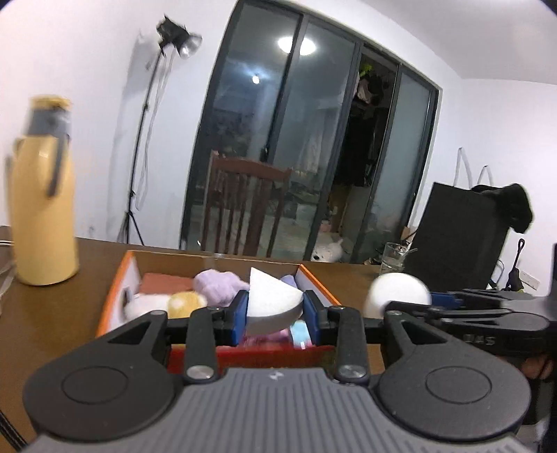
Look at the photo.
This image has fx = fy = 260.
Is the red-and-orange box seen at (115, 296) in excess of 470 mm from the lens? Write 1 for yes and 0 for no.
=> 0
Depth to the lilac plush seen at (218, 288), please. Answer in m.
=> I'd say 0.390 m.
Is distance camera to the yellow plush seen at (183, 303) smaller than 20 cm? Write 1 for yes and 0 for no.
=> 0
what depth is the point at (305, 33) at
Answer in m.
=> It's 1.729 m away.
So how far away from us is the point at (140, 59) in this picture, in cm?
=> The depth is 132.6 cm.
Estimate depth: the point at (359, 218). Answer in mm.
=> That's 2685 mm.
